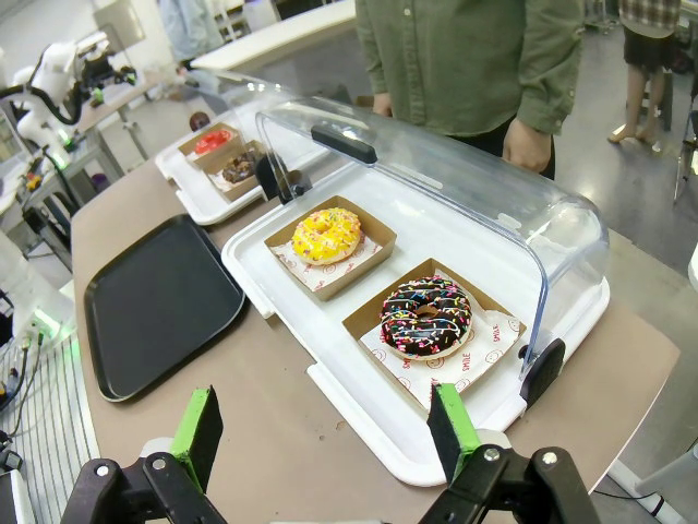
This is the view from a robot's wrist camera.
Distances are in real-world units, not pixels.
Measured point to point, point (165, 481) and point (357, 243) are 44.1 cm apart.
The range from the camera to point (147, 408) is 43.7 cm.
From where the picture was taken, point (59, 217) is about 209.3 cm away.
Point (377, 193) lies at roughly 59.3 cm from the camera.
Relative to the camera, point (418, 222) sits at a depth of 53.0 cm.
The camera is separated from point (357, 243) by 50.6 cm.
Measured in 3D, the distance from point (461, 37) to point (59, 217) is 263.6 cm.
